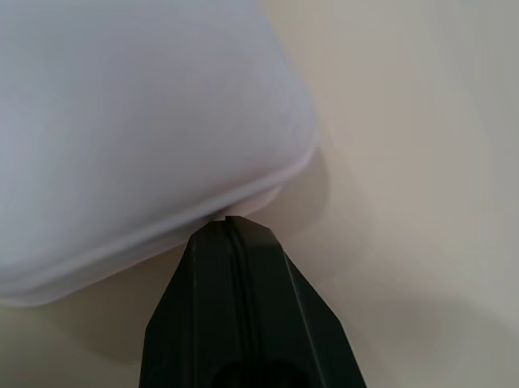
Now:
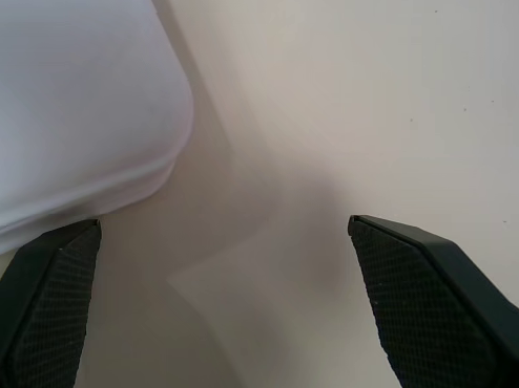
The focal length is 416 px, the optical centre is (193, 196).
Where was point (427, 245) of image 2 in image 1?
on the gripper
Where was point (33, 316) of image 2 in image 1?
on the gripper
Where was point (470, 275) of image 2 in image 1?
on the gripper
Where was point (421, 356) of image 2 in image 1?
on the gripper
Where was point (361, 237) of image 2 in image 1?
on the gripper
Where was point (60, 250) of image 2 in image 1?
on the gripper
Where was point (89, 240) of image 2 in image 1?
on the gripper
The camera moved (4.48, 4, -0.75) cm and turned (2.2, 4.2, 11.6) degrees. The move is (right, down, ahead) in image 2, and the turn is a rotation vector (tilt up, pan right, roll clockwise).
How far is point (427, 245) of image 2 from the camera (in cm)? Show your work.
In image 1: it moves with the camera, so can't triangulate
Estimated depth ≈ 7.3 cm
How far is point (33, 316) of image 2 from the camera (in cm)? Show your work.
In image 1: it moves with the camera, so can't triangulate
Estimated depth ≈ 6.1 cm
